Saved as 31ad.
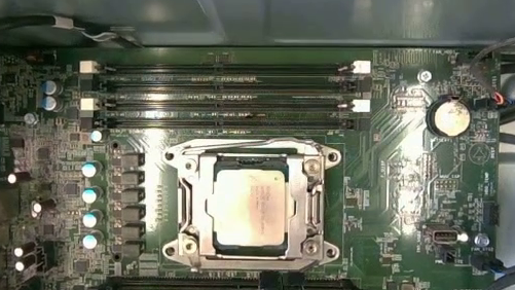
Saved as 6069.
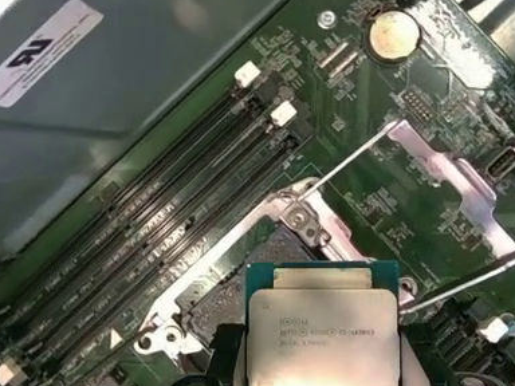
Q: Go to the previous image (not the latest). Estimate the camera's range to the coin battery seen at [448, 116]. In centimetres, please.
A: 22.7
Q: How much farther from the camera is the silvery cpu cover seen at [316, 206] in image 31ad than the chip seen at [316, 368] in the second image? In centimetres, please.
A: 8.0
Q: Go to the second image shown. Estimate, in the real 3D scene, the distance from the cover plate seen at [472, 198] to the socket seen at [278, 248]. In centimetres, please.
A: 8.1
